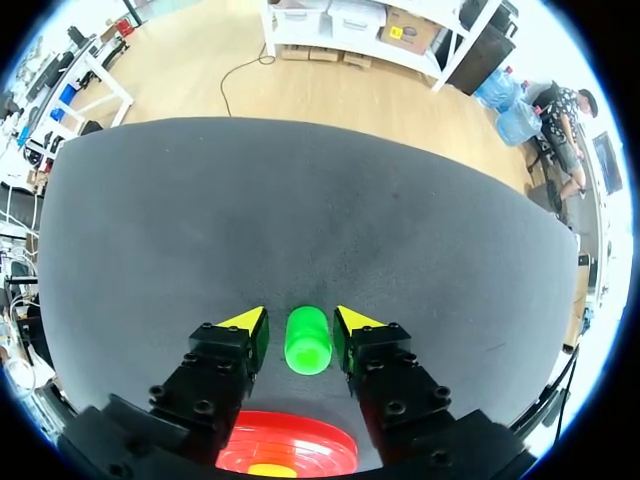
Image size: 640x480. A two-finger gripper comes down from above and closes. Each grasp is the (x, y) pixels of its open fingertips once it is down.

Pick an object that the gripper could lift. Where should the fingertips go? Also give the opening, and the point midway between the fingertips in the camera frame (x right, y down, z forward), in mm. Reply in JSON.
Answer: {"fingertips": [[269, 332], [345, 330]], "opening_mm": 46, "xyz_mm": [0, 59, 116]}

